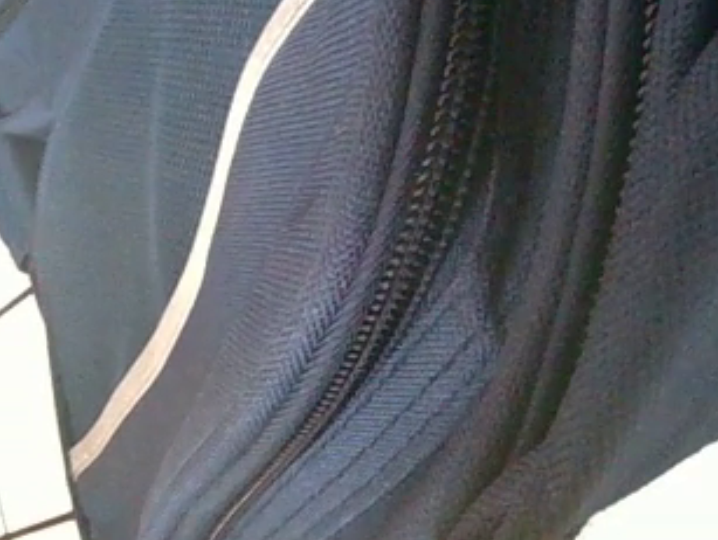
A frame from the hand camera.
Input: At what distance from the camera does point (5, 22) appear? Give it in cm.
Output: 31.9 centimeters
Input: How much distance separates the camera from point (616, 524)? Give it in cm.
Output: 21.4 centimeters
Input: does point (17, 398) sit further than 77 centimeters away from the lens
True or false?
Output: false
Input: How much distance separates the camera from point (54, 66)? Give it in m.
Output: 0.297 meters
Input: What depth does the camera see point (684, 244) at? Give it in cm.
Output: 10.3 centimeters
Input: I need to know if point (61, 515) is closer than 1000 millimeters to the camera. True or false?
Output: true
